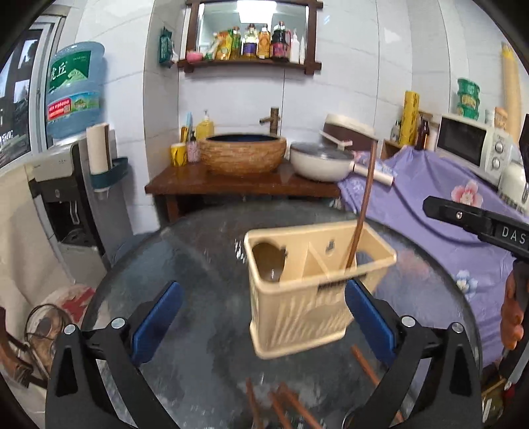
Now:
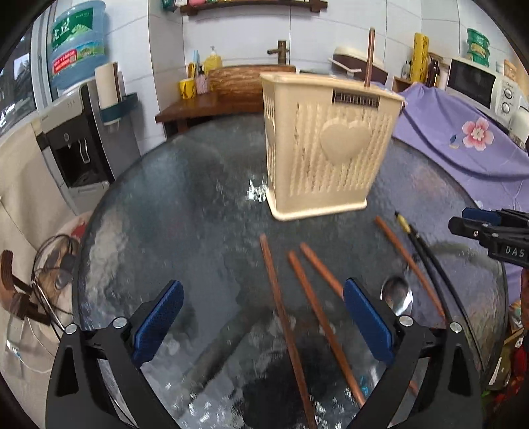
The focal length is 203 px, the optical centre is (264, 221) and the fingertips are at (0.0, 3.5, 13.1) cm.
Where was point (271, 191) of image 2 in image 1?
[255, 327]
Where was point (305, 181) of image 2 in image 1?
[286, 335]
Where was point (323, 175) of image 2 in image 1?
[303, 328]
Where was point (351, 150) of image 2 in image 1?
[332, 311]
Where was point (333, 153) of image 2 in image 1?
[314, 318]
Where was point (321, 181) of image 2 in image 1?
[301, 331]
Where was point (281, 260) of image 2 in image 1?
[261, 399]
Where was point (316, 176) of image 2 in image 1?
[297, 330]
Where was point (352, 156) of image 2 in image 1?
[333, 313]
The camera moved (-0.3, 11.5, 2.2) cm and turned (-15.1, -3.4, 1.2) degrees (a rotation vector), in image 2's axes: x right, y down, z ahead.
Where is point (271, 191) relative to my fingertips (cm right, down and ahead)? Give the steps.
Same point in image 1: (255, 327)
Lens distortion: too large to triangulate
Depth ~ 25.9 cm
Right of the camera = (x - centre x) * depth / focal length = (271 - 264) * 25.9 / 203 = 0.9 cm
Down from the camera = (y - centre y) * depth / focal length = (191 - 221) * 25.9 / 203 = -3.8 cm
Offset = (right, down, depth) - fingertips = (0.9, -3.8, 25.9) - (0.0, 3.5, 13.1) = (0.9, -7.3, 12.8) cm
If I closed now, would that point be between the fingertips? no
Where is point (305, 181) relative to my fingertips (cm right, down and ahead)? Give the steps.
Same point in image 1: (286, 335)
Lens distortion: too large to triangulate
Depth ~ 20.7 cm
Right of the camera ~ 4.3 cm
Down from the camera ~ -4.2 cm
Offset = (right, down, depth) - fingertips = (4.3, -4.2, 20.7) - (0.0, 3.5, 13.1) = (4.3, -7.7, 7.6) cm
If I closed now, would that point be between the fingertips? no
